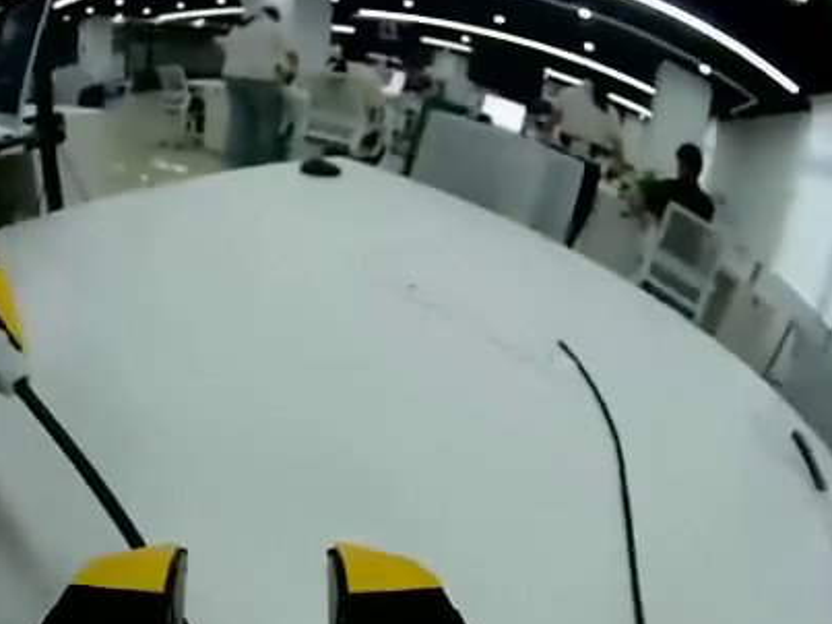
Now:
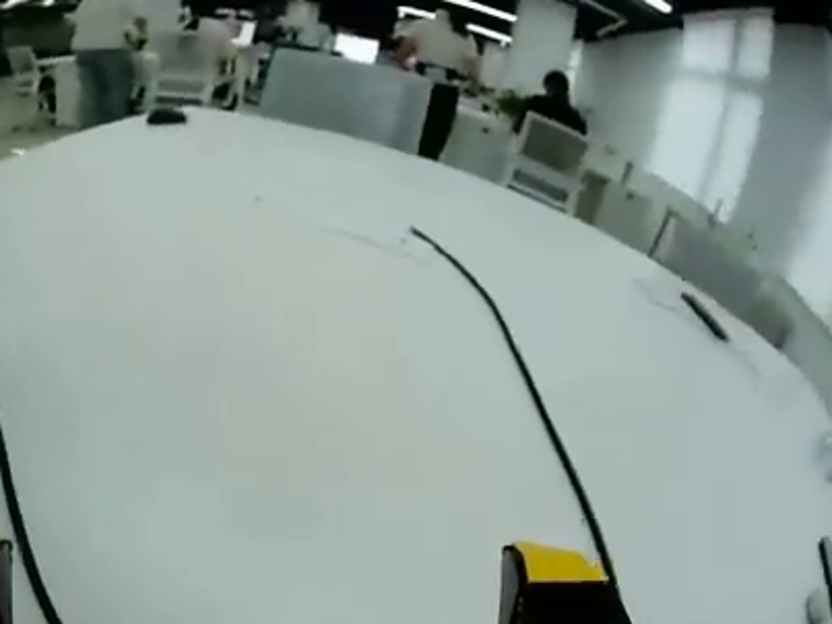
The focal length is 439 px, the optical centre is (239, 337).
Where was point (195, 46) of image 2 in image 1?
[345, 89]
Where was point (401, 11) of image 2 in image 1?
[545, 73]
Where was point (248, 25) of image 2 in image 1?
[398, 74]
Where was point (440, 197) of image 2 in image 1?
[579, 296]
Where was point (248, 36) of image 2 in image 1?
[398, 85]
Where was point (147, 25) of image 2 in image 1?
[298, 61]
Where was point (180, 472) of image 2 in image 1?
[286, 580]
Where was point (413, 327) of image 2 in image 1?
[537, 453]
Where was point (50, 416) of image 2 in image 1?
[166, 493]
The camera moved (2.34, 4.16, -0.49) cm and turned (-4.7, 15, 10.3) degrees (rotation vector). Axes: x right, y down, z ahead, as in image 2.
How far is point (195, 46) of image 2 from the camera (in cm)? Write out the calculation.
Match in image 1: (345, 89)
Lens distortion: too large to triangulate
Estimated depth: about 268.6 cm
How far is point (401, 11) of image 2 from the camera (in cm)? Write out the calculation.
Match in image 1: (545, 73)
Lens distortion: too large to triangulate
Estimated depth: about 266.2 cm
